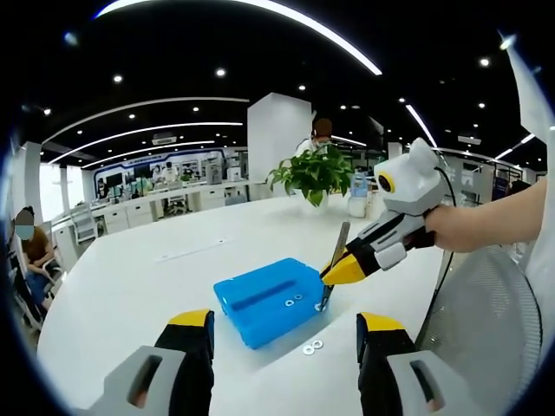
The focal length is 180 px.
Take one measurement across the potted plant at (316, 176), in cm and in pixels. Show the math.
Real span ~ 32.0 cm
Edge pixels: (285, 189), (350, 163)
Span in the image = sqrt((350 - 285)**2 + (189 - 163)**2) = 70 px
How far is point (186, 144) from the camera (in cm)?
446.5
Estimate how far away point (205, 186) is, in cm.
269.2
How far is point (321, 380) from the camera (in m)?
0.159
